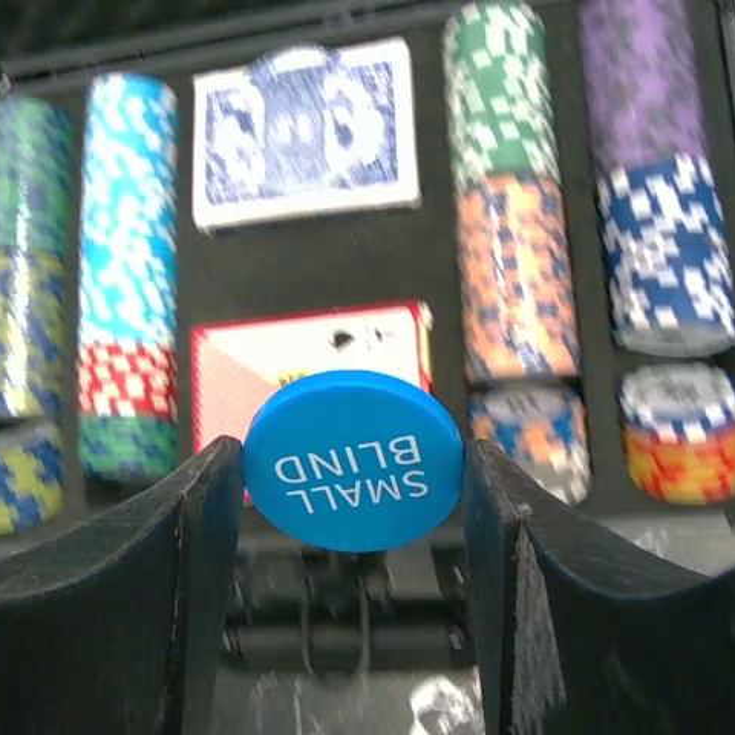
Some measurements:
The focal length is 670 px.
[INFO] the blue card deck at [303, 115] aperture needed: 0.089 metres
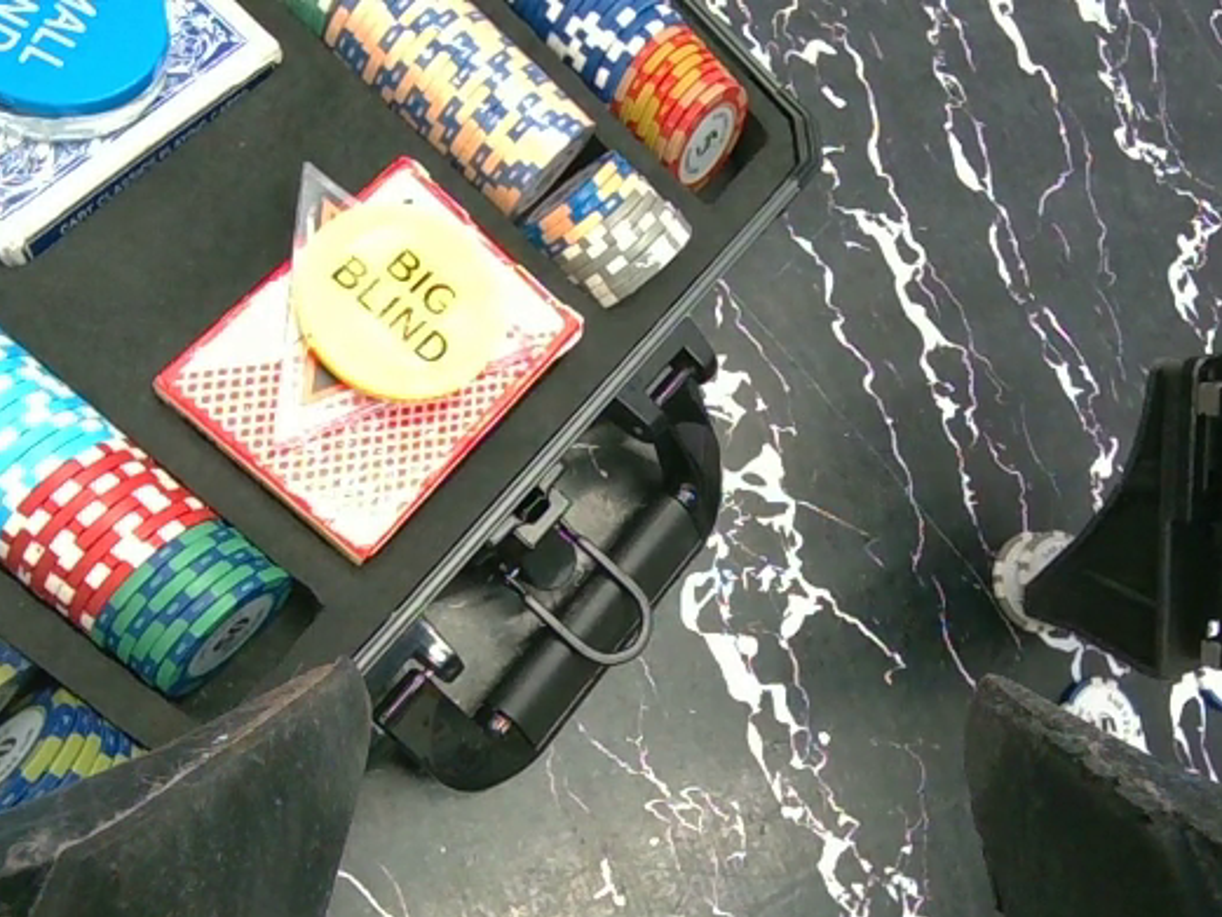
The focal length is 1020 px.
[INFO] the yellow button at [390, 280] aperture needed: 0.051 metres
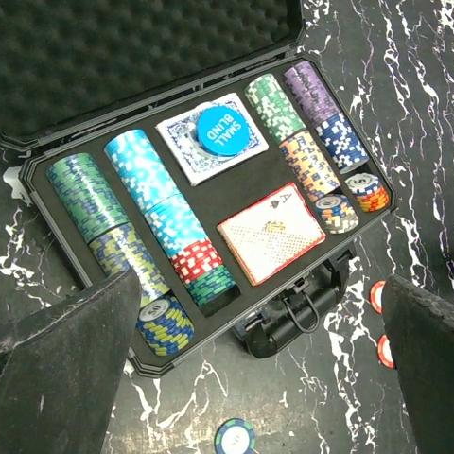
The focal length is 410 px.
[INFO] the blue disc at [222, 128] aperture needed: 0.049 metres
